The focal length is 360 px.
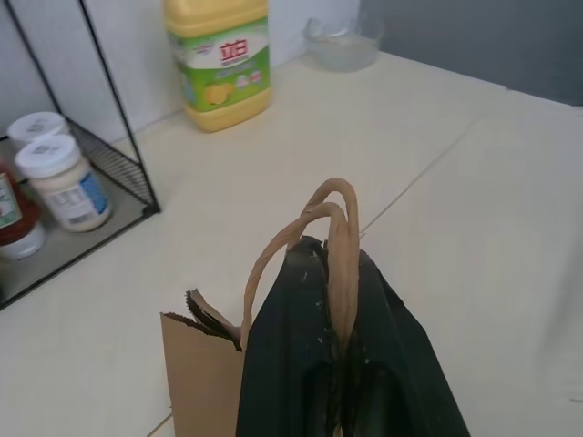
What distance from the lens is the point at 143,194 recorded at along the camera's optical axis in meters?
0.46

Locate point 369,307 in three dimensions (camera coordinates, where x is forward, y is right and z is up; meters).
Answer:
(0.064, 0.014, -0.016)

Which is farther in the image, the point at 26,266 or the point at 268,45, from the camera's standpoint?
the point at 268,45

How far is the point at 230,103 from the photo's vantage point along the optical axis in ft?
1.77

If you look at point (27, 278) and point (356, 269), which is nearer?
point (356, 269)

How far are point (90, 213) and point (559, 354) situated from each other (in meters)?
0.48

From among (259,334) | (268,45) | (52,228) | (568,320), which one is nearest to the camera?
(259,334)

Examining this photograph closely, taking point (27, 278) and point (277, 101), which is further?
point (277, 101)

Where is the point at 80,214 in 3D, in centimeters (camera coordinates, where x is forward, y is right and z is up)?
(39.3, -23.3, 0.6)

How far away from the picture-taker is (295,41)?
0.73 metres

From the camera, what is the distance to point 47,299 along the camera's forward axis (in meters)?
0.35

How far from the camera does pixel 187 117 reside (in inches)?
23.45

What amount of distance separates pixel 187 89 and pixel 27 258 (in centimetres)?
29.4

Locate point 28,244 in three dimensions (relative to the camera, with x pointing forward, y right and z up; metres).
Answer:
(0.385, -0.285, -0.027)

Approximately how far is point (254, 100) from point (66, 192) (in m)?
0.31

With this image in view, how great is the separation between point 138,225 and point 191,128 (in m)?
0.21

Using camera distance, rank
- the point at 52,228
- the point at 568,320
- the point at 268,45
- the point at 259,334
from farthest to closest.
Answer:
the point at 268,45, the point at 52,228, the point at 568,320, the point at 259,334

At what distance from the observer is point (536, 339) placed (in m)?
0.31

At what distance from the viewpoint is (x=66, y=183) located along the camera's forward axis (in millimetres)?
365

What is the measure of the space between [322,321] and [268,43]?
0.55m

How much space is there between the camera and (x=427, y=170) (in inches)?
18.84

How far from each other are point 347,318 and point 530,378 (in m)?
0.31

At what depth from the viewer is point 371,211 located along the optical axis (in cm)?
42.7
